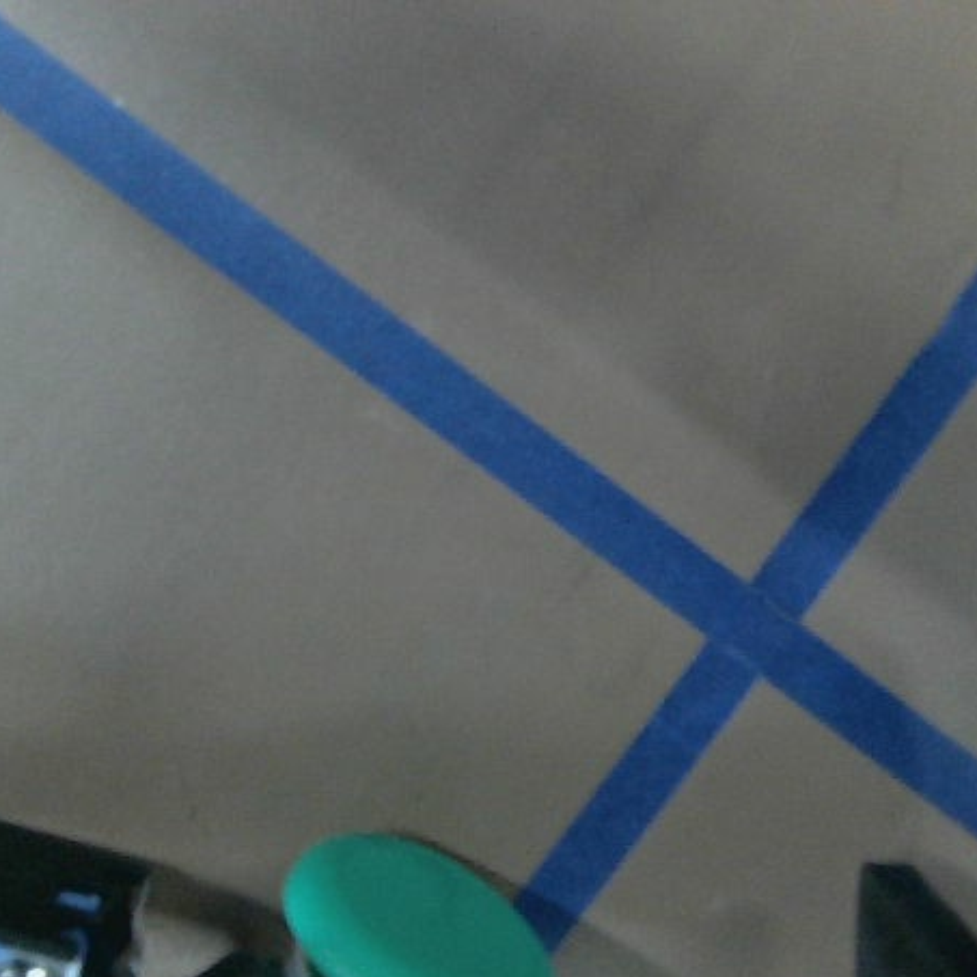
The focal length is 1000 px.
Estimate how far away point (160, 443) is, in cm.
14.0
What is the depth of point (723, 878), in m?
0.151
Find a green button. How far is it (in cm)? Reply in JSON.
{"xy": [419, 950], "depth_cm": 12.9}
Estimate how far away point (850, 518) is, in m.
0.148
